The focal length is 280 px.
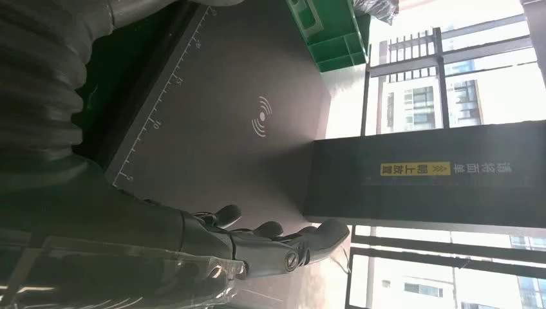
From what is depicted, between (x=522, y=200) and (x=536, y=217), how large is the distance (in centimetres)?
2.1

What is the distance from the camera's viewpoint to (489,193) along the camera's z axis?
33.9 cm

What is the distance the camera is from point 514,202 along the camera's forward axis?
32.3 centimetres

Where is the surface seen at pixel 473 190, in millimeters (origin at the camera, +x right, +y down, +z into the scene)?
(257, 41, 350)

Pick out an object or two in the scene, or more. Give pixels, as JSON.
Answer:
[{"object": "plate", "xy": [244, 129]}]

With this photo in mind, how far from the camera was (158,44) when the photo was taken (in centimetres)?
24.5

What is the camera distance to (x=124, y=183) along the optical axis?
7.79 inches

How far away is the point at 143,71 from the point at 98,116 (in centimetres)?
5.5

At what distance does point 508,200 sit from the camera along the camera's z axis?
327 mm

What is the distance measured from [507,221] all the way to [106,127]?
425 millimetres

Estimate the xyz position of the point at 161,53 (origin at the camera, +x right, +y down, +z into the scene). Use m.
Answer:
(-0.096, -0.091, 0.240)

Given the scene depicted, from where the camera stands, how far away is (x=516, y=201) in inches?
12.72

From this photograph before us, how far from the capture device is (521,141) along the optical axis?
34.7 centimetres

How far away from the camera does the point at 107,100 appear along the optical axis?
0.209 metres
